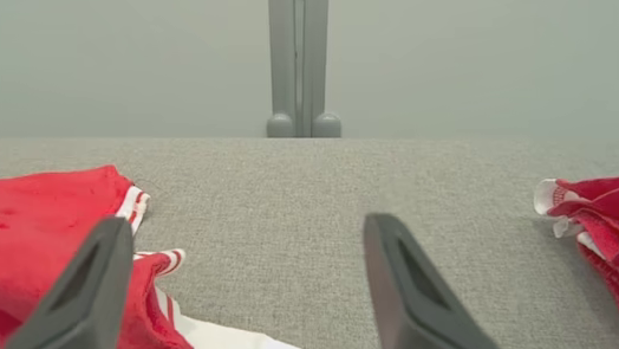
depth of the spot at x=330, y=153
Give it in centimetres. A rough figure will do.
46 centimetres
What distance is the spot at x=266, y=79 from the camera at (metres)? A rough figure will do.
0.84 metres
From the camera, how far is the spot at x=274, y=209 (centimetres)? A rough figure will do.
37 centimetres
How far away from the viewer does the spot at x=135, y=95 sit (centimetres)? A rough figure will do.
85 centimetres
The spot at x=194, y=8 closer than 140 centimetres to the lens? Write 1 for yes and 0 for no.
1
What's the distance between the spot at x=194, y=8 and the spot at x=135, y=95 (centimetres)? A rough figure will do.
16 centimetres
